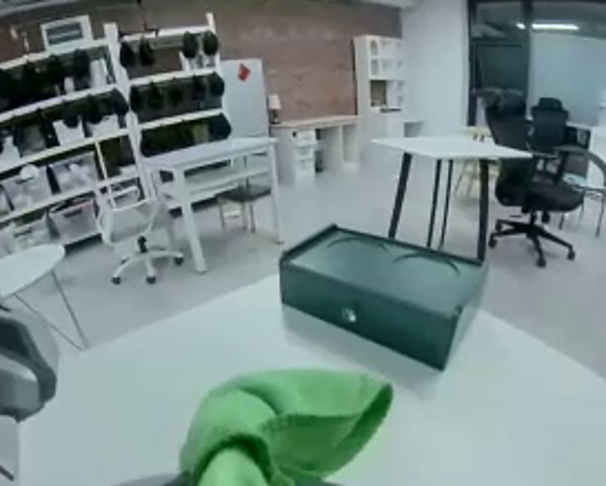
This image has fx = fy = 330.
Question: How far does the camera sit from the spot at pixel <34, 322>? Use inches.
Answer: approx. 7.6 in

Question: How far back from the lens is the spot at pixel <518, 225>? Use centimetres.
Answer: approx. 236.5 cm

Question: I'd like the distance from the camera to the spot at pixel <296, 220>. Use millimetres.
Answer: approx. 3048 mm

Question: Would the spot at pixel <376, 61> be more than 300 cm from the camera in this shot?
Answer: yes

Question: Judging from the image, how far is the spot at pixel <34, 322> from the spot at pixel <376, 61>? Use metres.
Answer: approx. 5.678 m

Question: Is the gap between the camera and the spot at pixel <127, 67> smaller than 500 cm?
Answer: yes

